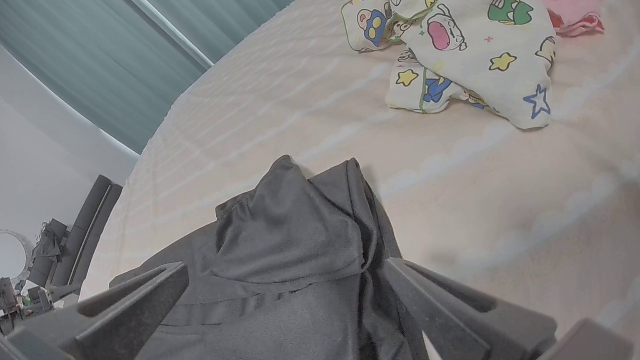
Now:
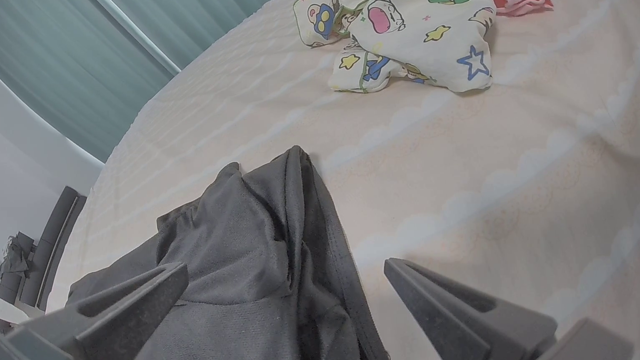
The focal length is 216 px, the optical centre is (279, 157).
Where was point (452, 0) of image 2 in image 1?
[512, 19]
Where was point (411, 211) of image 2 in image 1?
[468, 244]
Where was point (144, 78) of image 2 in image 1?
[177, 71]
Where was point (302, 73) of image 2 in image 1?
[353, 82]
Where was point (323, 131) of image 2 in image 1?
[380, 152]
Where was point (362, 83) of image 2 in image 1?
[422, 104]
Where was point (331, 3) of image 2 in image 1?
[382, 9]
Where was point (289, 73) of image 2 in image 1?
[338, 81]
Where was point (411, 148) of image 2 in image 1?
[471, 180]
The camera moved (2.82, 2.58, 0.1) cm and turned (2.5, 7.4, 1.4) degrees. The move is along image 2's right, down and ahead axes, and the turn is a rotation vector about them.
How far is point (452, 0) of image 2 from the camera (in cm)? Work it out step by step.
In image 1: (512, 19)
Lens distortion: too large to triangulate
Depth by eye ≈ 14.6 cm
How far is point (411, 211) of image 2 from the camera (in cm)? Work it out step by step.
In image 1: (468, 244)
Lens distortion: too large to triangulate
Depth by eye ≈ 11.8 cm
